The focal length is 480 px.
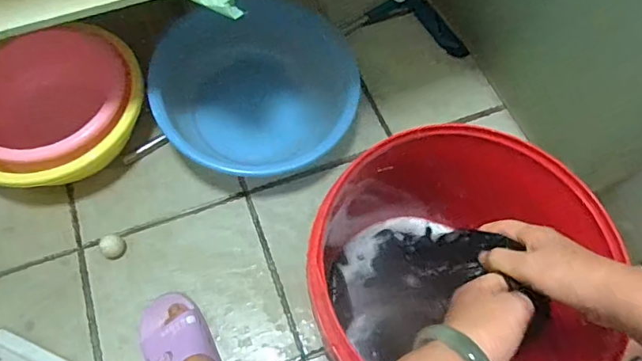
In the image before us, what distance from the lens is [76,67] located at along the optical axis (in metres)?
0.868

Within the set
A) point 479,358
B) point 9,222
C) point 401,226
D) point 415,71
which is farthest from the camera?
point 415,71

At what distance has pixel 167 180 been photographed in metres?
0.893

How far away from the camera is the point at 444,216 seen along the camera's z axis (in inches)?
29.51

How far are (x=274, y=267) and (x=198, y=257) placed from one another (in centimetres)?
13.7

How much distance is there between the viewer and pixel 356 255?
71.6cm

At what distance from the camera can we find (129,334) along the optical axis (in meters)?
0.779

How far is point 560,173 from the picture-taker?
20.49 inches

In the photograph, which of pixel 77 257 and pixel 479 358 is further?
pixel 77 257

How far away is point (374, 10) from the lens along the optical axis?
3.562ft

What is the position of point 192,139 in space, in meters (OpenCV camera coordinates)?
(-0.242, -0.077, 0.890)

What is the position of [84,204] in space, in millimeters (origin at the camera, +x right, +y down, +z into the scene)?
(-431, 44, 858)

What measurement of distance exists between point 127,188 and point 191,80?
0.236 metres

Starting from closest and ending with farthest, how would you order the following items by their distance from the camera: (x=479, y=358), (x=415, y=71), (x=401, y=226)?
(x=479, y=358) < (x=401, y=226) < (x=415, y=71)

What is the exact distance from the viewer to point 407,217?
2.456 feet

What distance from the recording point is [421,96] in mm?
1014

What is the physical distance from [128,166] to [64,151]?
11.5 cm

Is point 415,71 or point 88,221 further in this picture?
point 415,71

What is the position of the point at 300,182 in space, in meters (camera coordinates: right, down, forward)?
(-0.039, 0.004, 0.921)

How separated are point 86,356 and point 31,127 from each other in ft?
1.327

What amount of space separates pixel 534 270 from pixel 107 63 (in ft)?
2.650

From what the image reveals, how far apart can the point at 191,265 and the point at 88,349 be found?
20.2 cm

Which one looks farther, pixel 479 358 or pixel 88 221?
pixel 88 221
